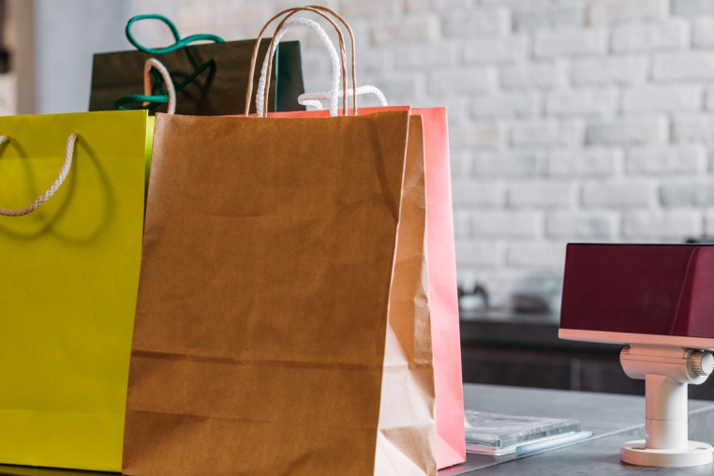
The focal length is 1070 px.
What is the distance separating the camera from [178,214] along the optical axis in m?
0.96

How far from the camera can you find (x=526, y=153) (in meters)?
3.00

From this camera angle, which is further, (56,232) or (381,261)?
(56,232)

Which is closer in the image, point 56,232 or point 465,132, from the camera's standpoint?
point 56,232

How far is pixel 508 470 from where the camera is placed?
99 centimetres

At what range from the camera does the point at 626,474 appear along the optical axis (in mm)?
959

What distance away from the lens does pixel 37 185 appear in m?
1.05

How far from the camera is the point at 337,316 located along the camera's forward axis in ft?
2.82

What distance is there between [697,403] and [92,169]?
833mm

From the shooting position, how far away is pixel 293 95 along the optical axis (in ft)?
3.90

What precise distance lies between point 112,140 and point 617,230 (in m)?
2.06

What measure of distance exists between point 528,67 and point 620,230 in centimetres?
54

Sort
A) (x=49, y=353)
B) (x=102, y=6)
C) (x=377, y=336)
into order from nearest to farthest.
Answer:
(x=377, y=336), (x=49, y=353), (x=102, y=6)

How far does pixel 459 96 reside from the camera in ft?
10.3

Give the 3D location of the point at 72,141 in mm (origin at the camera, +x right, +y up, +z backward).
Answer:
(-262, 88, -1010)

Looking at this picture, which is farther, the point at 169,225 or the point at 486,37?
the point at 486,37

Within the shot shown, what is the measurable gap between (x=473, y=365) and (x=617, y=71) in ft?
3.01

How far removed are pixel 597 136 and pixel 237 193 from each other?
2107mm

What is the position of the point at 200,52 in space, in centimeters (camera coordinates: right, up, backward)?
(-18, 21, -125)

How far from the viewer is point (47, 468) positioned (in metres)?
1.02

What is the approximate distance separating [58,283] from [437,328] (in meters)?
0.36

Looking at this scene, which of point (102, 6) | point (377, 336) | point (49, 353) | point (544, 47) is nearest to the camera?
point (377, 336)

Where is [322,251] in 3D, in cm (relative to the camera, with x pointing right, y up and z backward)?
(-3, -1, -88)
